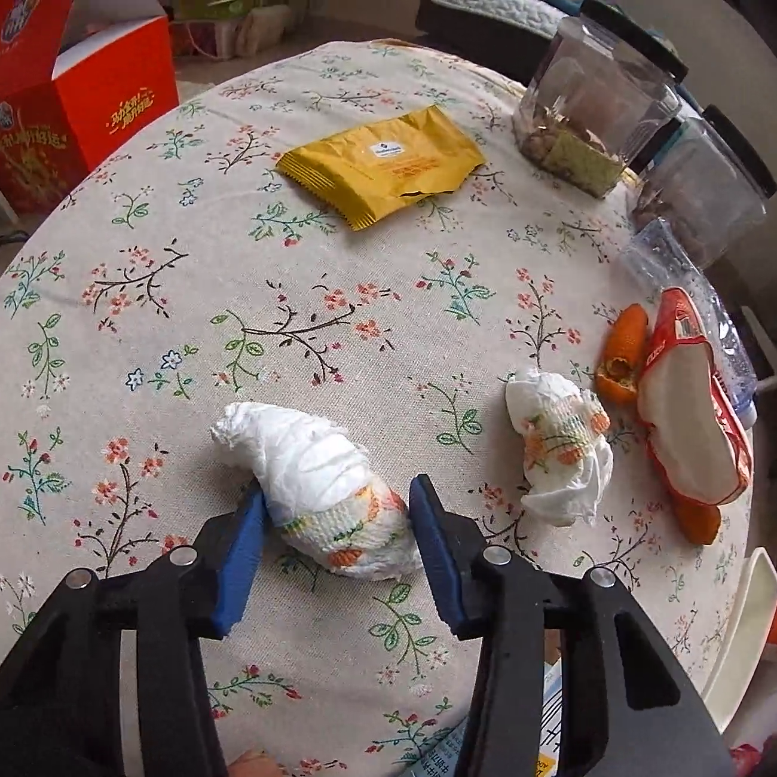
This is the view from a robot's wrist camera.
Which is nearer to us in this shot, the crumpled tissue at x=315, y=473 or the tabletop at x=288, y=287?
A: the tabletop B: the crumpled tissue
B
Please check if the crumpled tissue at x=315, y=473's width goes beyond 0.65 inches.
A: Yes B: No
A
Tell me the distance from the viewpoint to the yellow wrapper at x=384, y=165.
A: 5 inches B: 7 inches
B
